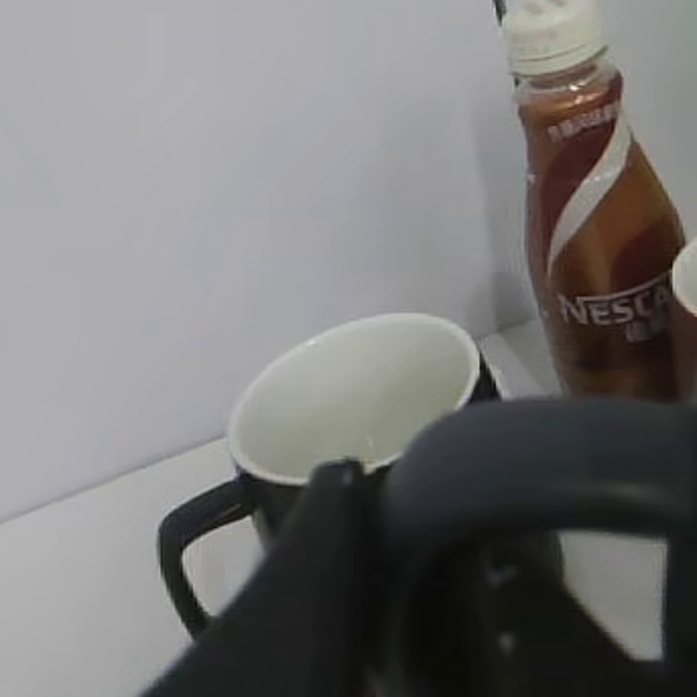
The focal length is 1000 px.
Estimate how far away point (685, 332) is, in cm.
29.2
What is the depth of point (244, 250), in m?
0.432
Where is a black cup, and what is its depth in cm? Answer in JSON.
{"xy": [356, 391], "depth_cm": 33.4}
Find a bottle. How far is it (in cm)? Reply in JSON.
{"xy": [604, 232], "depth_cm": 33.9}
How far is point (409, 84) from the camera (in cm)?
41.9
